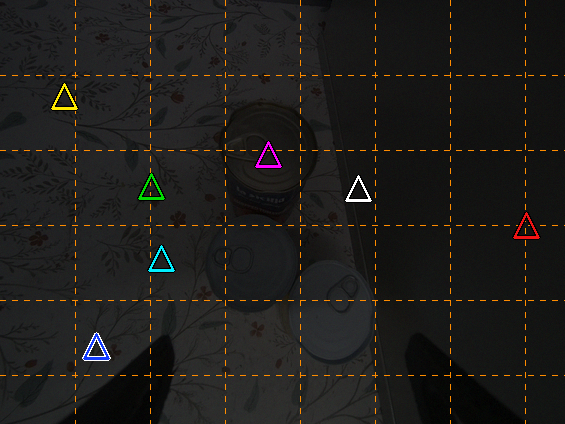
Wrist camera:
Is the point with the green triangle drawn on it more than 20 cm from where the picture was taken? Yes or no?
Yes
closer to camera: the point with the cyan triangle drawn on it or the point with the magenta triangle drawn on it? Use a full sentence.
Of the point with the cyan triangle drawn on it and the point with the magenta triangle drawn on it, the shallower in depth is the point with the magenta triangle drawn on it.
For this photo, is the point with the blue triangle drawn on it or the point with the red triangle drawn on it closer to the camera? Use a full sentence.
Of the point with the blue triangle drawn on it and the point with the red triangle drawn on it, the one in front from the camera's view is the point with the red triangle drawn on it.
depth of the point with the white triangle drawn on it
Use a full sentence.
The point with the white triangle drawn on it appears at a camera distance of 26.0 cm.
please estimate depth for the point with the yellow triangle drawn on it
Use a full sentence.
The distance between the lens and the point with the yellow triangle drawn on it is 28.7 cm.
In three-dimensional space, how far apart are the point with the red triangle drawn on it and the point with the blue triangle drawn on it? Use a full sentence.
The Euclidean distance from the point with the red triangle drawn on it to the point with the blue triangle drawn on it measures 32.1 cm.
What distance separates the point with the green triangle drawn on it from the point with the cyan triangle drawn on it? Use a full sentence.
The estimated distance from the point with the cyan triangle drawn on it to the point with the green triangle drawn on it is 7.7 cm.
